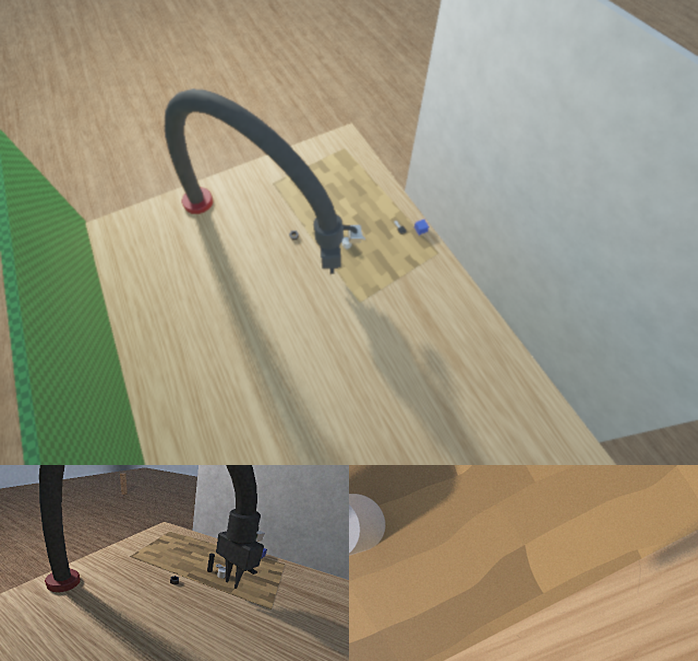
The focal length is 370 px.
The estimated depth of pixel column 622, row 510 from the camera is 15.5 centimeters.
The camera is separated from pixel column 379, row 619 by 16.5 centimeters.
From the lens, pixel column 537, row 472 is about 15.3 centimeters away.
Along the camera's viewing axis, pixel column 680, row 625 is 16.4 centimeters out.
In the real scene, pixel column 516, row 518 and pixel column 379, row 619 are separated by 7.4 centimeters, point to point.
